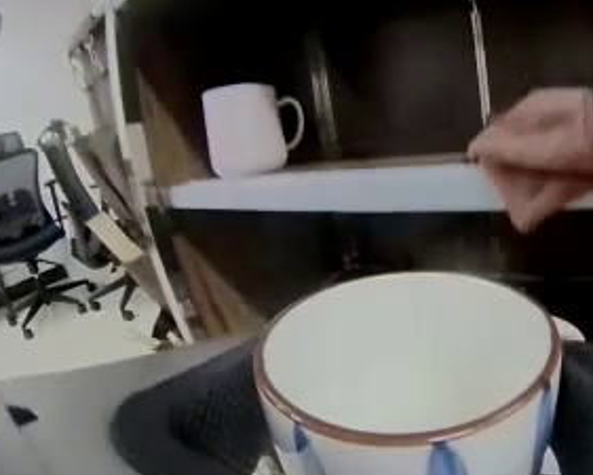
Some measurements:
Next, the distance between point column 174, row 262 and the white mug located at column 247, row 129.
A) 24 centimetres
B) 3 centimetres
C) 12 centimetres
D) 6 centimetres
A) 24 centimetres
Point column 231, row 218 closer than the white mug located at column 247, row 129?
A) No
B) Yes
A) No
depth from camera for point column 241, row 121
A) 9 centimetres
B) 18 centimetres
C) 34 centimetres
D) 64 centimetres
C) 34 centimetres
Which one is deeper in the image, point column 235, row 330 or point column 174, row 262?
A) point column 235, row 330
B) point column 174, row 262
A) point column 235, row 330
